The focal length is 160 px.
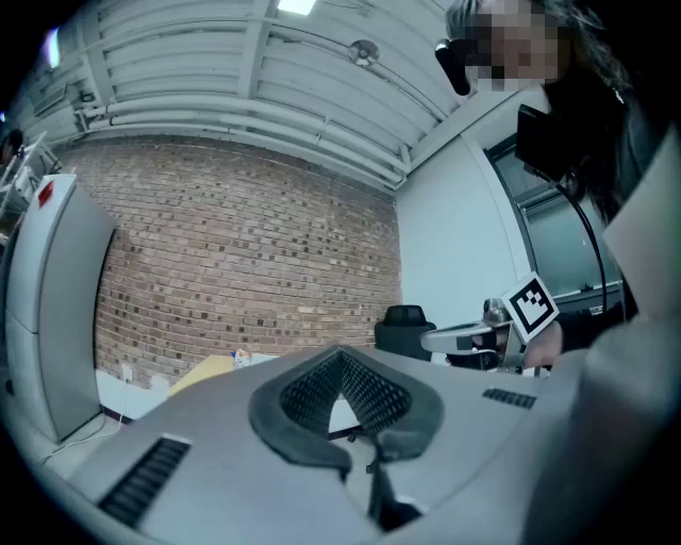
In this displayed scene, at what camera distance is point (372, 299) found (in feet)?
4.797

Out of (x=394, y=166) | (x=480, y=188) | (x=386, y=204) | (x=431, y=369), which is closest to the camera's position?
(x=431, y=369)

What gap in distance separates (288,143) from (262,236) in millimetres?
955

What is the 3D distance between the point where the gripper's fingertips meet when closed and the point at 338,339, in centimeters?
123.3

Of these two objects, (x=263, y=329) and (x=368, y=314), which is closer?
(x=263, y=329)

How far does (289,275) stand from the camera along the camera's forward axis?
1.177 meters

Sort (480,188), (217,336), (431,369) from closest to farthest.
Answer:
1. (431,369)
2. (217,336)
3. (480,188)

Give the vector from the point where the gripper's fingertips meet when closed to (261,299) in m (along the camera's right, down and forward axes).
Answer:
(-0.551, 0.161, 0.938)

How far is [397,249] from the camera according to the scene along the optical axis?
1759mm

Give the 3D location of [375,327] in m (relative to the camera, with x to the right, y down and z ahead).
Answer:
(0.332, 0.536, 1.403)

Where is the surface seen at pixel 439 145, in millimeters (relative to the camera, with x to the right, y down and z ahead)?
(1062, -1304, 1270)

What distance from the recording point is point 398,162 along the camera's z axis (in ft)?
4.632

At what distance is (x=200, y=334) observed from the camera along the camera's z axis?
0.812 metres

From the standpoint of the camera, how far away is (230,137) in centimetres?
113.5

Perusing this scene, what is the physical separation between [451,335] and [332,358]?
0.186 m

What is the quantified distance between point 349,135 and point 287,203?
32.87 inches

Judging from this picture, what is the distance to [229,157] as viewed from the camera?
1125 mm

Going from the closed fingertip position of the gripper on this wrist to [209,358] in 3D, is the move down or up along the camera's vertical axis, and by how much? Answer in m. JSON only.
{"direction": "down", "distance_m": 0.490}

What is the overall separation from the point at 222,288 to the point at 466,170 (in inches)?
88.86

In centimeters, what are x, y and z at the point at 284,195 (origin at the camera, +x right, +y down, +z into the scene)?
(-47.5, -64.7, 129.4)

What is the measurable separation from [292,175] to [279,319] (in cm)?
129.5

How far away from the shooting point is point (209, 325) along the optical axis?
85.4 cm

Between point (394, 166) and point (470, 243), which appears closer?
point (470, 243)

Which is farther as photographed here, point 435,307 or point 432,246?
point 432,246

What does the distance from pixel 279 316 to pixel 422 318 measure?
113.5 centimetres

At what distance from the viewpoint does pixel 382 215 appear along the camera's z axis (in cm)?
177.7

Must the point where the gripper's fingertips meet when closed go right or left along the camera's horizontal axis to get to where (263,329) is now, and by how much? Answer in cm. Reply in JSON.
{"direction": "left", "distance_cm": 52.8}
